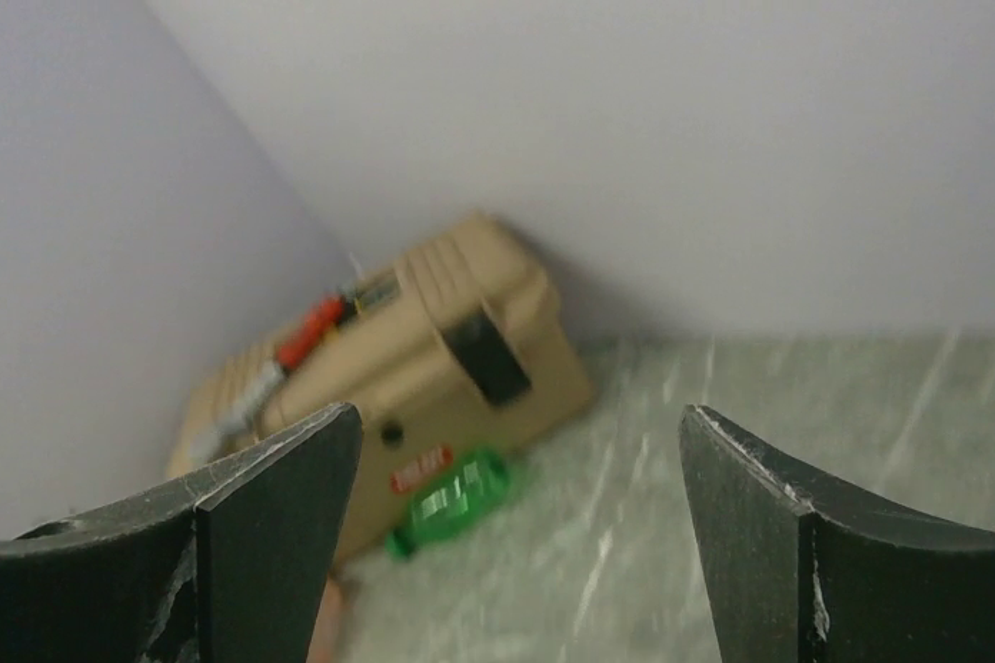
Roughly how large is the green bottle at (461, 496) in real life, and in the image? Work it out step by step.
True size ≈ 15.9 cm
Endpoints: (392, 552), (503, 463)
Apparent size = √((503 − 392)² + (552 − 463)²) = 142 px
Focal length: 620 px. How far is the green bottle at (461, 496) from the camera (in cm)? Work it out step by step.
Distance from the camera = focal length × true size / apparent size = 620 × 15.9 / 142 = 69.4 cm
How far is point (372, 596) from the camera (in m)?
0.674
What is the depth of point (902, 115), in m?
0.490
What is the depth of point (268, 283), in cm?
88.2
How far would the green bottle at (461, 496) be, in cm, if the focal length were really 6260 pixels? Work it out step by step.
Distance from the camera = focal length × true size / apparent size = 6260 × 15.9 / 142 = 700.9 cm
